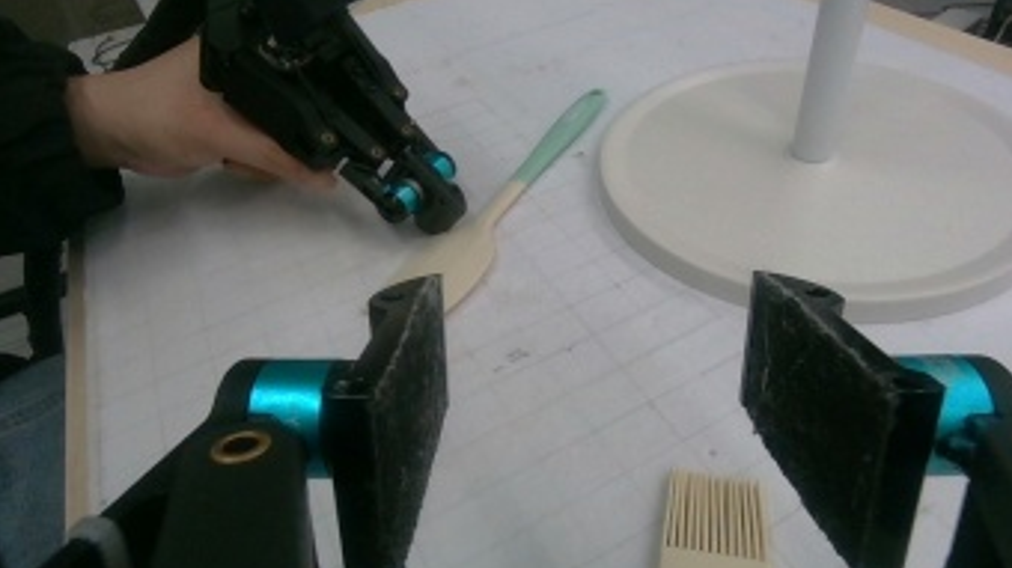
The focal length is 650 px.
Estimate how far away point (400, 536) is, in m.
0.080
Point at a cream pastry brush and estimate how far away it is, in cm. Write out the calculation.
Pixel: (715, 557)
Edge pixels: (659, 563), (769, 563)
Size in pixels = 769 − 659 = 110 px
True size ≈ 3.1 cm
Distance from the camera = focal length × true size ÷ size in pixels = 650 × 3.1 ÷ 110 = 18.3 cm
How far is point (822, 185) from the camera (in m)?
0.297
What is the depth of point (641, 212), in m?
0.298
